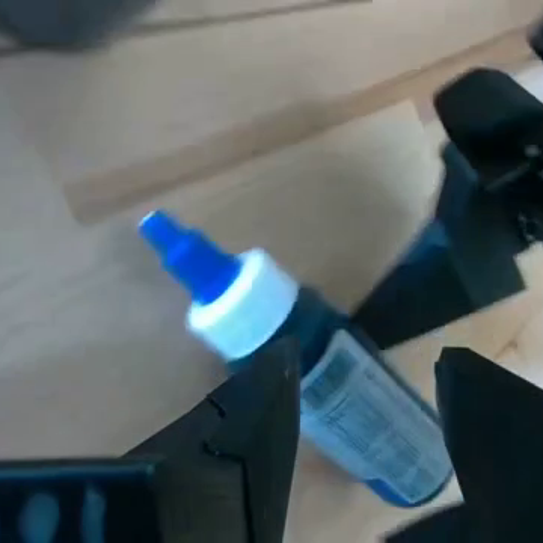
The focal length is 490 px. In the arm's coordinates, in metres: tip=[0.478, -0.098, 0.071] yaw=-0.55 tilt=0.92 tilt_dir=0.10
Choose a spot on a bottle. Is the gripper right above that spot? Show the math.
Bottle: pixel (370, 421)
Going straight down, the gripper lands at: (237, 358)
Error right in the picture ≈ 0.023 m
Error up in the picture ≈ -0.017 m
Picture right, in the arm's axes = (cos(yaw), sin(yaw)) = (cos(-0.55), sin(-0.55)) = (0.853, -0.523)
Picture up, in the arm's axes = (-sin(yaw), cos(yaw)) = (0.523, 0.853)
Move = error right × picture right + error up × picture up = 0.023 × (0.853, -0.523) + (-0.017) × (0.523, 0.853) = (0.011, -0.027) m
Target = tip + move = (0.478, -0.098) + (0.011, -0.027) = (0.489, -0.125) m
Length of the move = √(0.011² + (-0.027)²) = 0.029 m
Lined up (within 0.02 m)? 0.029 ≥ 0.02, so no
